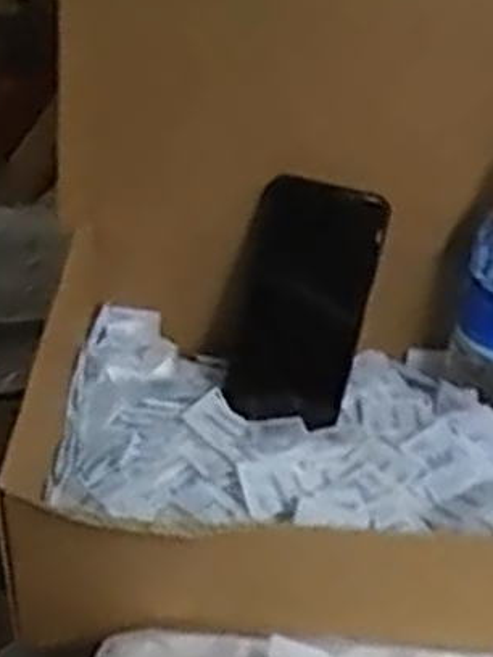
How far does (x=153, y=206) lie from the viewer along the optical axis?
27.47 inches

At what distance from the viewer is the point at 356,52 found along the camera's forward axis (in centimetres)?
64.6

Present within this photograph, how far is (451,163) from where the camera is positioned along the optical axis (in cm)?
69.3

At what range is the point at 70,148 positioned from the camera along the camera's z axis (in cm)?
66.4

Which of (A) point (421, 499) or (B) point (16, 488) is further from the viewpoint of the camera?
(A) point (421, 499)

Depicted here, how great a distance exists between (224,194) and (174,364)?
12.4 centimetres

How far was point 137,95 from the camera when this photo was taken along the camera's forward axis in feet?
2.14

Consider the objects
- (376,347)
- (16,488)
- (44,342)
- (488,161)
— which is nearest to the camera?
(16,488)

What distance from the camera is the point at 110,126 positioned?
661 millimetres

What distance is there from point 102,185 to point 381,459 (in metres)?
0.24

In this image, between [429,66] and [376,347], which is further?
[376,347]

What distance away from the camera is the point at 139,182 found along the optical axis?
68.7 cm

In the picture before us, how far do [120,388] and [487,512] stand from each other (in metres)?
0.23

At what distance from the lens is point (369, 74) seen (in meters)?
0.66

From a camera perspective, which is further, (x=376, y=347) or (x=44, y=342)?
(x=376, y=347)

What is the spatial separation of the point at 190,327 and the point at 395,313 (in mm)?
136

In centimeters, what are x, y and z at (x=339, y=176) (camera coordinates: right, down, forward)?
(5.8, -9.5, 69.7)

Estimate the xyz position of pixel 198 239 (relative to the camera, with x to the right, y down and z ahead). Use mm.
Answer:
(-30, -57, 715)

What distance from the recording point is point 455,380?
2.432ft

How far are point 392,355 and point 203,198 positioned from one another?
17.4 cm

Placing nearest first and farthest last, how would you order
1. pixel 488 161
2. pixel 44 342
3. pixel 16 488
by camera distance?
pixel 16 488 → pixel 44 342 → pixel 488 161

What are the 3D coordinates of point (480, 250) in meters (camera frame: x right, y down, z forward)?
(0.139, -0.047, 0.673)

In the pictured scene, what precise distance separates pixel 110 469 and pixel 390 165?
25.1 centimetres
